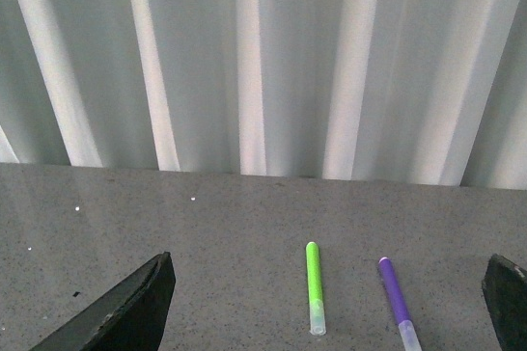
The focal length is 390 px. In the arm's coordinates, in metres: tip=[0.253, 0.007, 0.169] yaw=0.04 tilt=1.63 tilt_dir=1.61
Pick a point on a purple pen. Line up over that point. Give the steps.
Purple pen: pixel (401, 312)
Spot straight below the gripper: below the picture
Gap right in the picture: about 0.118 m
Gap up in the picture: about 0.231 m
Picture right, in the arm's axes = (cos(yaw), sin(yaw)) = (cos(0.04), sin(0.04)) = (0.999, 0.040)
Picture up, in the arm's axes = (-sin(yaw), cos(yaw)) = (-0.040, 0.999)
Move = gap right * picture right + gap up * picture up = 0.118 * (0.999, 0.040) + 0.231 * (-0.040, 0.999) = (0.109, 0.235) m
New position = tip + move = (0.253, 0.007) + (0.109, 0.235) = (0.362, 0.242) m
Length of the move = sqrt(0.109^2 + 0.235^2) = 0.259 m
Lined up before the move (within 0.02 m)? 0.259 >= 0.02, so no
